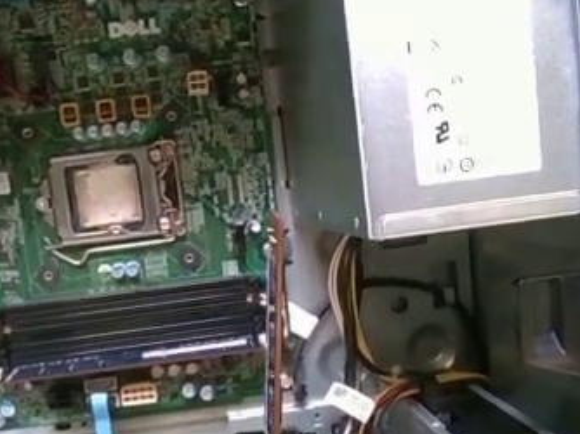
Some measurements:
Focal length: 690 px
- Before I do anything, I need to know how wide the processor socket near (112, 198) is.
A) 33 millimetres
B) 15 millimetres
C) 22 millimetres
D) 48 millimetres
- D
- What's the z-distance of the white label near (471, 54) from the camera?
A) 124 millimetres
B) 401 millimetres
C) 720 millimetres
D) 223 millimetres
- D
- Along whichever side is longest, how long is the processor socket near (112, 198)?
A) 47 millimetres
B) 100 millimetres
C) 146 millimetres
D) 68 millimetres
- D
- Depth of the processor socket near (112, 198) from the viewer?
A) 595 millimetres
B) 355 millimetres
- B
